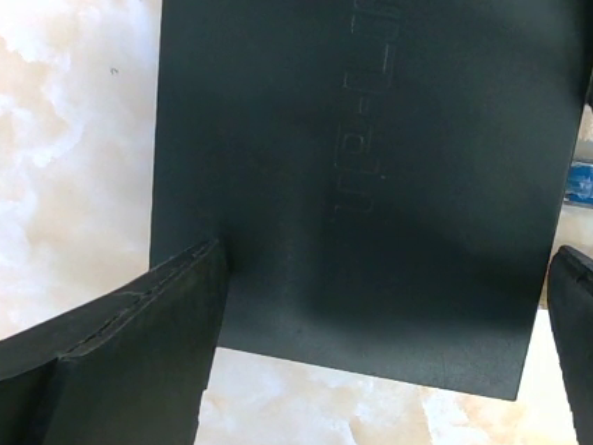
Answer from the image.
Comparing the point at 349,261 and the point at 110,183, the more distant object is the point at 110,183.
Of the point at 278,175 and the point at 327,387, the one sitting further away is the point at 327,387.
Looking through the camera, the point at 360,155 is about 14 centimeters away.
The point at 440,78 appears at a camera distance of 13 centimeters.
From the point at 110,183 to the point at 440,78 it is 11 centimeters.
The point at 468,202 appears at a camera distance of 14 centimeters.
